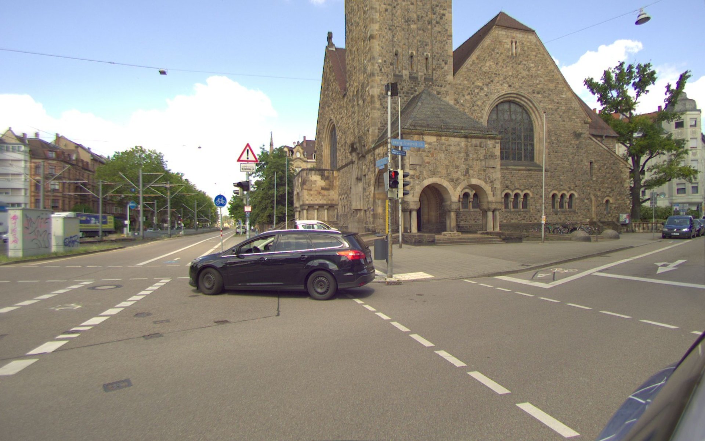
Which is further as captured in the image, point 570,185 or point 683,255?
point 570,185

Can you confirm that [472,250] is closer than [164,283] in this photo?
No

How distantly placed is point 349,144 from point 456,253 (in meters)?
17.2

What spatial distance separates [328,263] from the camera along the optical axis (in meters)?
7.76

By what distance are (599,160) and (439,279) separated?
35386 mm

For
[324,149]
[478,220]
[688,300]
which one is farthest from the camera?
[324,149]

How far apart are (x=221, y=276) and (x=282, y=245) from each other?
1551 mm

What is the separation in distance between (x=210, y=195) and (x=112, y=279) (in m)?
6.64

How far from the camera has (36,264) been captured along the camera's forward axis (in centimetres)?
1412

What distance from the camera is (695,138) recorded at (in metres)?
59.5

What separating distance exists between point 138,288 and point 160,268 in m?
4.86

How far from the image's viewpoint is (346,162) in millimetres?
33446

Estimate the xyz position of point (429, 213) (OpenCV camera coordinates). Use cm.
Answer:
(647, -20, 2875)

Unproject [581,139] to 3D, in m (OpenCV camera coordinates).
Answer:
(22.31, -7.06, 34.80)

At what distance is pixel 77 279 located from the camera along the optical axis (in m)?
10.6

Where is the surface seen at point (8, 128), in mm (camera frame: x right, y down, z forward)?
(-69516, -17437, 74771)

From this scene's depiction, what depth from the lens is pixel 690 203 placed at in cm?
5157

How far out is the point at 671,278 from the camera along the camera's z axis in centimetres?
959

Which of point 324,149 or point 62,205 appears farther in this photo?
point 62,205

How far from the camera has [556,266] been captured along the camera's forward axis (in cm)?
1261

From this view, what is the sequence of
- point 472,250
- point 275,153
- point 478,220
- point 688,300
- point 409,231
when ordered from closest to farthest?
point 688,300 < point 472,250 < point 409,231 < point 478,220 < point 275,153

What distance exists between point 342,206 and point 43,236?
2403 centimetres

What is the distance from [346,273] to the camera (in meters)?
7.63
